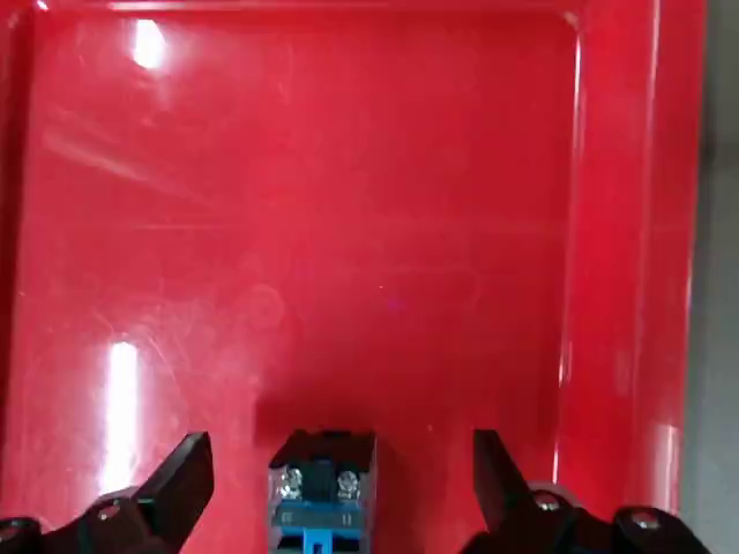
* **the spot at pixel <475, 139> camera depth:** 0.159m
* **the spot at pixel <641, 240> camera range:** 0.127m
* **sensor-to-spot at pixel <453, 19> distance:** 0.159m
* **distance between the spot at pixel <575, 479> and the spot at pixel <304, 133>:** 0.152m
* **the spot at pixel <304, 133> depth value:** 0.165m
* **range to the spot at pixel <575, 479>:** 0.146m
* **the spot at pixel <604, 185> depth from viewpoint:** 0.141m
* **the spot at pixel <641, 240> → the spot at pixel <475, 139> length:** 0.065m
